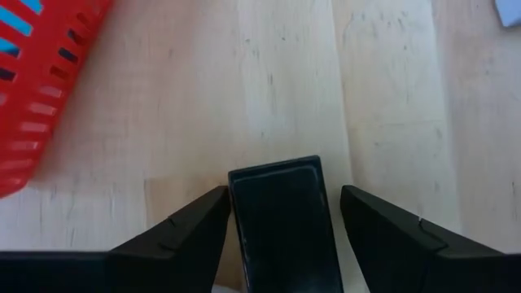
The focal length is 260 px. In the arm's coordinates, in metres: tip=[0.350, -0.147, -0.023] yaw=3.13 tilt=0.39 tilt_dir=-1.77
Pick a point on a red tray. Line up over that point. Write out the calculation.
Red tray: at (41, 67)
Where the gripper would land: (287, 194)
Error right in the picture ≈ -0.085 m
Error up in the picture ≈ 0.045 m
Picture right, in the arm's axes = (cos(yaw), sin(yaw)) = (cos(3.13), sin(3.13)) = (-1.000, 0.012)
Picture up, in the arm's axes = (-sin(yaw), cos(yaw)) = (-0.012, -1.000)
Move = error right · picture right + error up · picture up = -0.085 · (-1.000, 0.012) + 0.045 · (-0.012, -1.000) = (0.084, -0.046) m
New position = tip + move = (0.350, -0.147) + (0.084, -0.046) = (0.434, -0.193) m
Length of the move = √(0.084² + (-0.046)²) = 0.096 m
Lined up already (within 0.02 m)? 0.096 ≥ 0.02, so no
